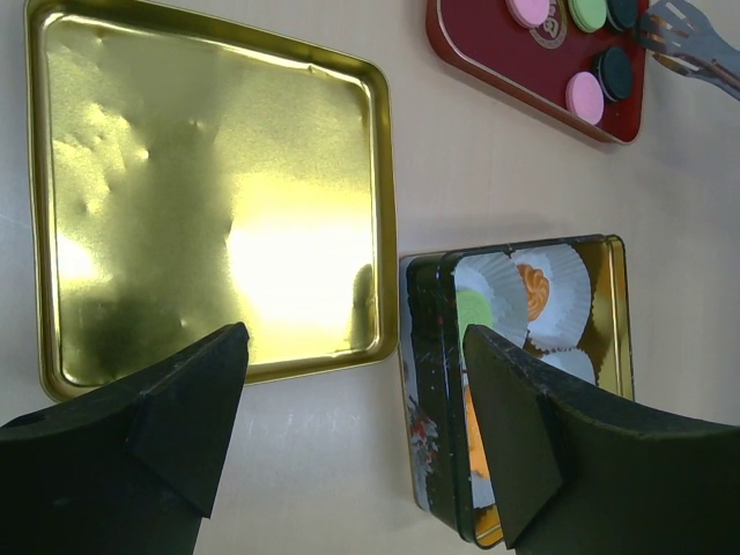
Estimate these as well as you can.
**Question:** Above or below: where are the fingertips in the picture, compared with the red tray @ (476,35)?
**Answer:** below

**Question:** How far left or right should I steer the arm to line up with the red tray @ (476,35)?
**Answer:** right by 79 mm

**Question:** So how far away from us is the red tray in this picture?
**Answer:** roughly 313 mm

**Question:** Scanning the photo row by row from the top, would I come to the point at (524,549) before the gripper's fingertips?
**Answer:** no

